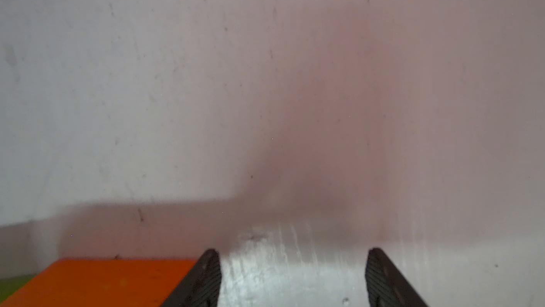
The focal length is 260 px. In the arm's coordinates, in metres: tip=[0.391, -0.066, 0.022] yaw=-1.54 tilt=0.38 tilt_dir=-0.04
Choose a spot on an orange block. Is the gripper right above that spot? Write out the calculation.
Orange block: at (87, 297)
Going straight down, the gripper lands at: (298, 244)
Gap right in the image ≈ -0.070 m
Gap up in the image ≈ -0.005 m
Image right, in the arm's axes = (cos(yaw), sin(yaw)) = (cos(-1.54), sin(-1.54)) = (0.031, -1.000)
Image up, in the arm's axes = (-sin(yaw), cos(yaw)) = (1.000, 0.031)
Move = gap right × image right + gap up × image up = -0.070 × (0.031, -1.000) + (-0.005) × (1.000, 0.031) = (-0.007, 0.070) m
Goal = tip + move = (0.391, -0.066) + (-0.007, 0.070) = (0.384, 0.004) m
Length of the move = √((-0.007)² + 0.070²) = 0.070 m
Lined up (within 0.02 m)? 0.070 ≥ 0.02, so no
